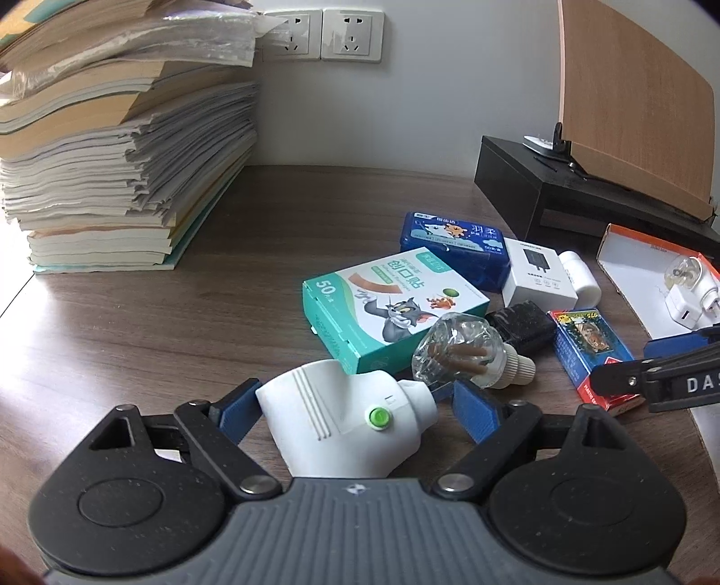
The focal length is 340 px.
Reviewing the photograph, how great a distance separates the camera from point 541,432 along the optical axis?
87mm

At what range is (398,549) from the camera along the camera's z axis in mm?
43

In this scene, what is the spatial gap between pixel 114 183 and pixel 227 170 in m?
0.19

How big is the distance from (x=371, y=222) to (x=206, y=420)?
11.08 inches

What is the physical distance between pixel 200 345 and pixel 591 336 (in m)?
0.27

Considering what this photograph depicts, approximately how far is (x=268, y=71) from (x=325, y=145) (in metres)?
0.15

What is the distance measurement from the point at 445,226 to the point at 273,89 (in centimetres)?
34.2

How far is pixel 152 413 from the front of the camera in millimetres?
158

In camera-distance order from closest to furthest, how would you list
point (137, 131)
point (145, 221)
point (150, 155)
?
point (137, 131)
point (150, 155)
point (145, 221)

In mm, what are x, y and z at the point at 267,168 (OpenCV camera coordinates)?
(-134, -205, 454)

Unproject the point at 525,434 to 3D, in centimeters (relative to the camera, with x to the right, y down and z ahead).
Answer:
(4.5, 3.4, 7.7)

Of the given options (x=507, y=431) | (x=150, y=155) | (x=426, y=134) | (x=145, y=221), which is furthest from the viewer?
(x=426, y=134)

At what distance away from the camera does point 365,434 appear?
120mm

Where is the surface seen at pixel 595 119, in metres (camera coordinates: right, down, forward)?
(0.298, -0.234, 0.292)

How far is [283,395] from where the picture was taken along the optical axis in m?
0.12

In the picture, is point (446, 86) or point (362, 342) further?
point (446, 86)

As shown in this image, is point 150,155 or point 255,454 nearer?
point 255,454

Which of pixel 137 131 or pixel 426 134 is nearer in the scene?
pixel 137 131

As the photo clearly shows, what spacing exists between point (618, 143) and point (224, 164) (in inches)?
19.52

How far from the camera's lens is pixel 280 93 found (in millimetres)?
406

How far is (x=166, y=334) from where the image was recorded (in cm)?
20.3

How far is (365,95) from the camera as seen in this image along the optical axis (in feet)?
1.35

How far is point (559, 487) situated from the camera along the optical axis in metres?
0.05
